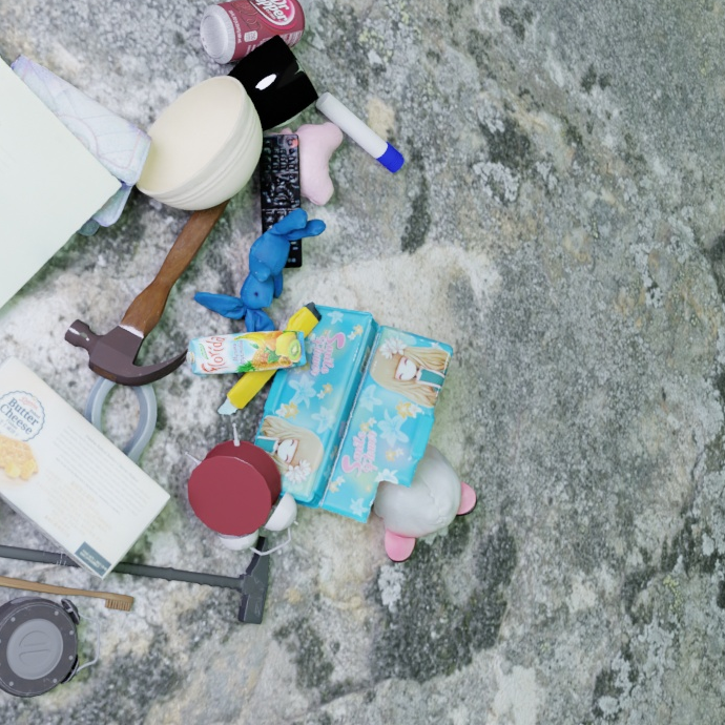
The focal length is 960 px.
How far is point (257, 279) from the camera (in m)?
1.024
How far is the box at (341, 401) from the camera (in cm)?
106.6
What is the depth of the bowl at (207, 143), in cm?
101.0
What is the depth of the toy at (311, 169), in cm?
112.0
